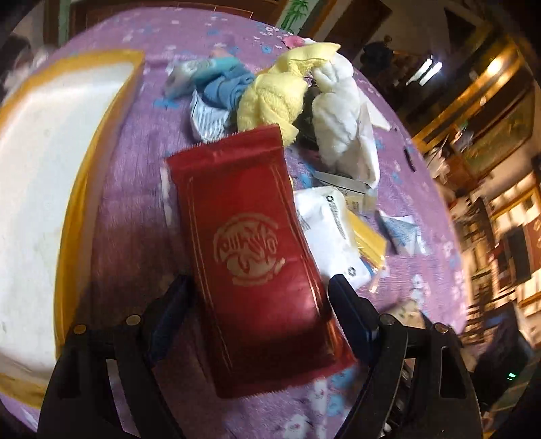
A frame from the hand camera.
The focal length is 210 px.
The red packet seen at column 271, row 334 is roughly 6.0 cm across.
In the depth comparison of the yellow towel seen at column 273, row 99 and the red packet seen at column 271, row 334, the closer one is the red packet.
Measured from the camera, the white printed packet seen at column 322, row 211 is 13.5 cm away.
